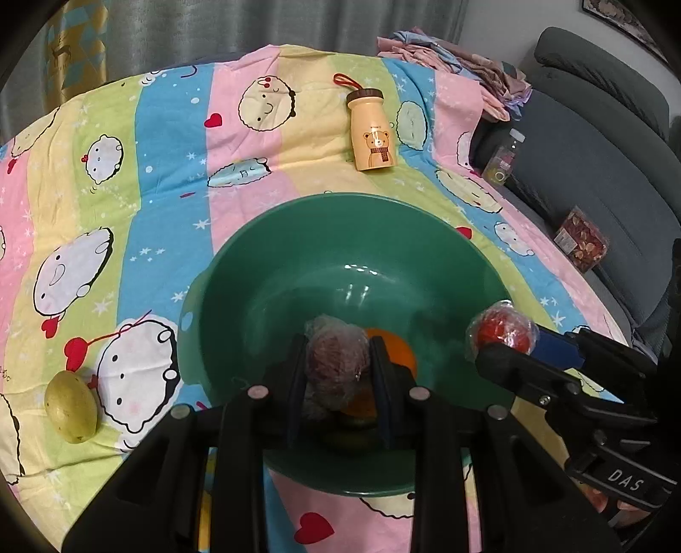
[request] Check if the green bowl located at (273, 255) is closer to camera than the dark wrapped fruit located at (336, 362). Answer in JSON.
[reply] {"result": false}
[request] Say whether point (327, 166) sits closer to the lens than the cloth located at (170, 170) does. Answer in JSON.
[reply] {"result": false}
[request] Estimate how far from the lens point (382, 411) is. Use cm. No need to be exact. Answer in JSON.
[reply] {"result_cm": 8}
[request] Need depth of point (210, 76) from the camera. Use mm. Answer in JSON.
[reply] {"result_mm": 279}
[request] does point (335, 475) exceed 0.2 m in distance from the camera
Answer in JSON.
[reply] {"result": false}
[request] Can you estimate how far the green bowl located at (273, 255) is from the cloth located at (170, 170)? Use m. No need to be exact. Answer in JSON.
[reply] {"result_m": 0.28}
